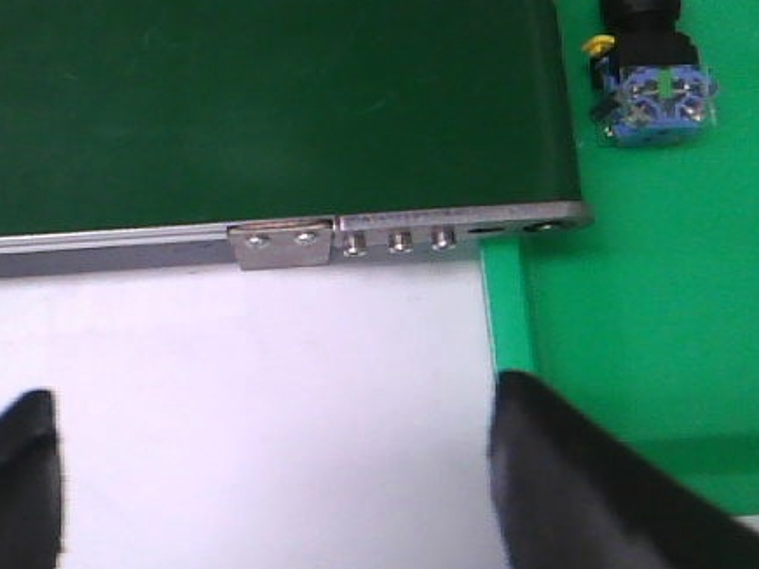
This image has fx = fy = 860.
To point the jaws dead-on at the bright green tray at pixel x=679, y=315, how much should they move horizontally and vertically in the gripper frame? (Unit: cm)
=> right 14.9, down 7.8
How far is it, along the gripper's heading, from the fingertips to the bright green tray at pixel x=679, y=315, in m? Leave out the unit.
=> 0.192
